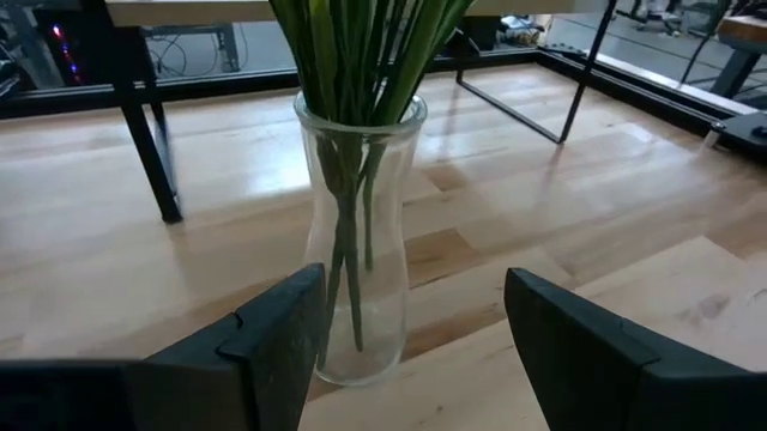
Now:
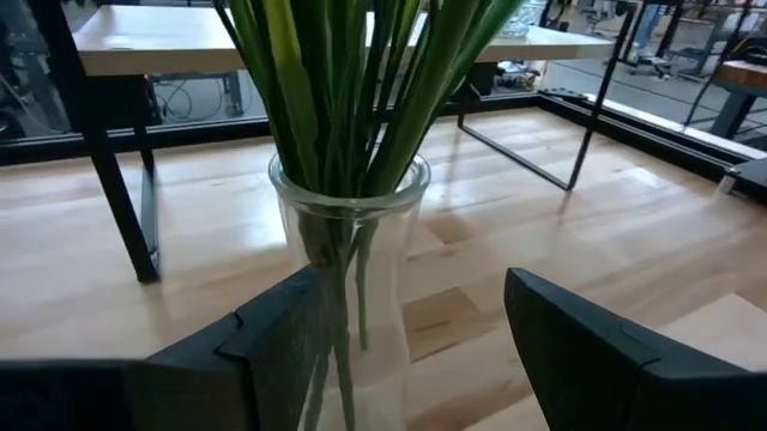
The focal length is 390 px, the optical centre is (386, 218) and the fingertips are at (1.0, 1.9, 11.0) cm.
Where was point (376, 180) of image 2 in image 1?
[383, 112]
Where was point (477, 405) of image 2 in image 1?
[467, 322]
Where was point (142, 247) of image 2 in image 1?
[166, 190]
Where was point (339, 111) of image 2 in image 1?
[353, 54]
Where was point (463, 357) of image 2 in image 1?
[455, 285]
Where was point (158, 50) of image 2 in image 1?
[175, 3]
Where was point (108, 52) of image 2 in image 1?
[130, 3]
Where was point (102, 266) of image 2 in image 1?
[128, 207]
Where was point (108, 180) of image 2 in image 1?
[136, 128]
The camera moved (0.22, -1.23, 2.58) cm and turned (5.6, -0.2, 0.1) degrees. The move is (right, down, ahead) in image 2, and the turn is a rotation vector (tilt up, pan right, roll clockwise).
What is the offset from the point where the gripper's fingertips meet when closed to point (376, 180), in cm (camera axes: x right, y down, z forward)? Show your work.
Same point in image 1: (383, 112)
Lens distortion: small
With the camera's turn undone = (383, 112) rotated by (-5.6, 0.2, -0.1) degrees = (384, 152)
Parallax in y = 152 - 180 = -28 px
Pixels from centre = 152 - 218 = -66 px
Depth = (focal length · move down - pixels from centre · move ahead) / parallax = (390 · (-1.23) - (-66) · 2.58) / (-28) = (-479.7 - (-170.28)) / (-28) = -309.42 / (-28) = 11.1 cm
Right of the camera = (x - centre x) · depth / focal length = (376 - 386) · 11.1 / 390 = -0.3 cm
Down from the camera = (y - centre y) · depth / focal length = (180 - 218) · 11.1 / 390 = -1.1 cm
Offset = (right, down, depth) - fingertips = (-0.3, -1.1, 11.1) - (1.0, 1.9, 11.0) = (-1.3, -3.0, 0.1) cm
Between the fingers? no
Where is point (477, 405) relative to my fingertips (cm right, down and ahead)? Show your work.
Same point in image 1: (467, 322)
Lens distortion: small
With the camera's turn undone = (467, 322) rotated by (-5.6, 0.2, -0.1) degrees = (471, 364)
Parallax in y = 364 - 405 = -41 px
Pixels from centre = 364 - 218 = 146 px
Depth = (focal length · move down - pixels from centre · move ahead) / parallax = (390 · (-1.23) - 146 · 2.58) / (-41) = (-479.7 - 376.68) / (-41) = -856.38 / (-41) = 20.9 cm
Right of the camera = (x - centre x) · depth / focal length = (477 - 386) · 20.9 / 390 = 4.9 cm
Down from the camera = (y - centre y) · depth / focal length = (405 - 218) · 20.9 / 390 = 10.0 cm
Offset = (right, down, depth) - fingertips = (4.9, 10.0, 20.9) - (1.0, 1.9, 11.0) = (3.9, 8.1, 9.9) cm
Between the fingers? no
